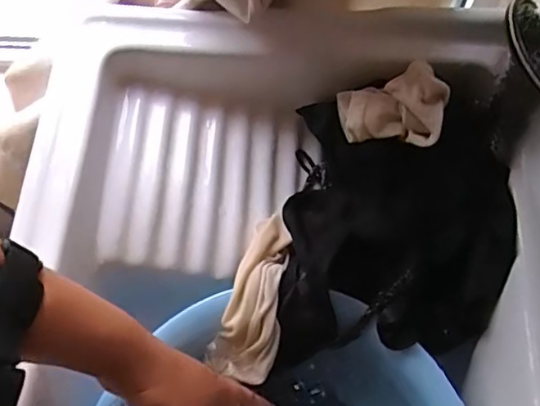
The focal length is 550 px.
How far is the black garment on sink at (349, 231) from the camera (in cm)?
49.3
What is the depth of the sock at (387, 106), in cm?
49.5
